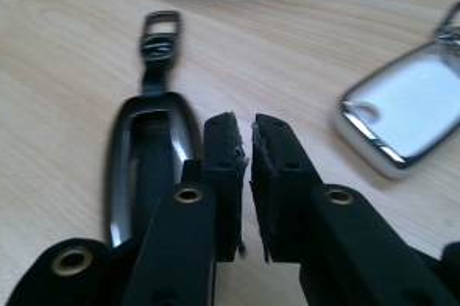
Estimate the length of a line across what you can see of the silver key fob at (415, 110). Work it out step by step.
Real span: about 3.9 cm
Opposite edges: (378, 71), (444, 140)
Span in pixels = sqrt((444 - 378)^2 + (140 - 71)^2) = 95 px
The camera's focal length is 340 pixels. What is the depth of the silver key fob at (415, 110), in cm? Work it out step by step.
Depth = focal length * real span / span in pixels = 340 * 3.9 / 95 = 14.0 cm
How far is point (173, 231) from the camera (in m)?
0.062
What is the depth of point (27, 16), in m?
0.207
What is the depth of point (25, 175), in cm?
14.7
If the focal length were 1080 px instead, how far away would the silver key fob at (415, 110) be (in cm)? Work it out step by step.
Depth = focal length * real span / span in pixels = 1080 * 3.9 / 95 = 44.3 cm
